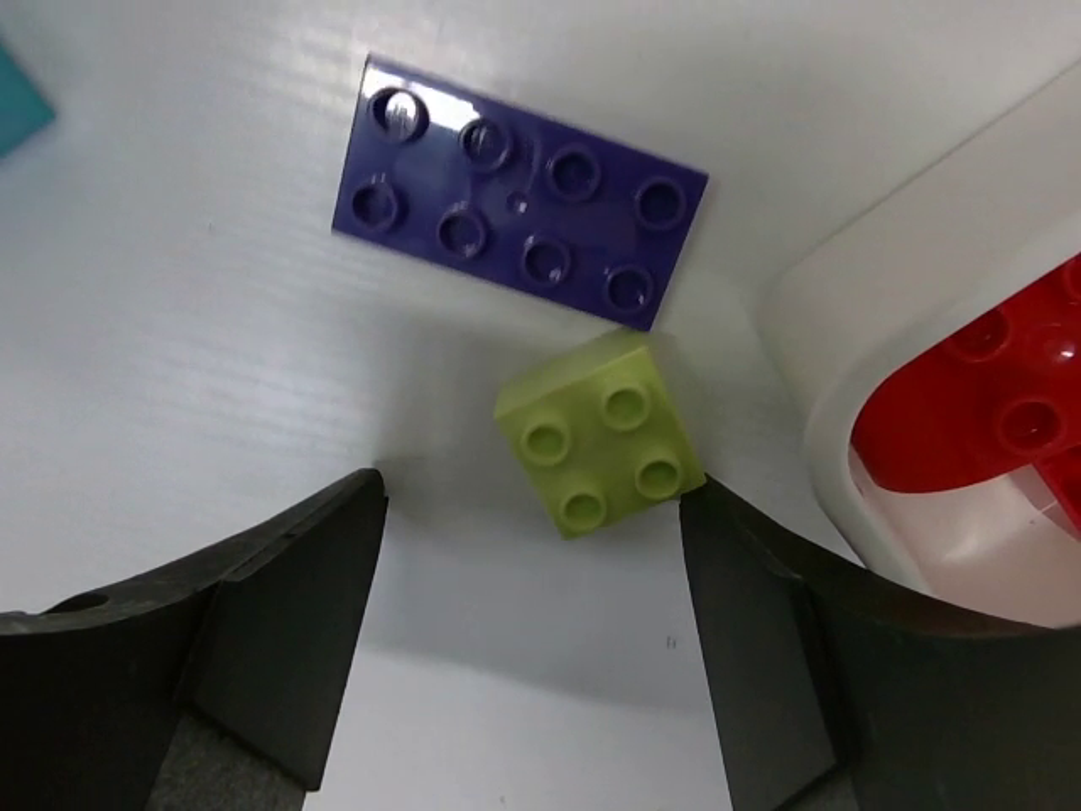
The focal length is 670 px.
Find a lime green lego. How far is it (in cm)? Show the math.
Position in the image: (595, 431)
Edge pixels: (562, 357), (628, 512)
Size in the image = sqrt((628 - 562)^2 + (512 - 357)^2) = 168 px
Real size: about 3.4 cm
Distance = focal length * real size / size in the image = 670 * 3.4 / 168 = 13.6 cm
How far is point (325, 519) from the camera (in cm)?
11.2
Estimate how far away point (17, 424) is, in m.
0.145
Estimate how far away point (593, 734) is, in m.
0.177
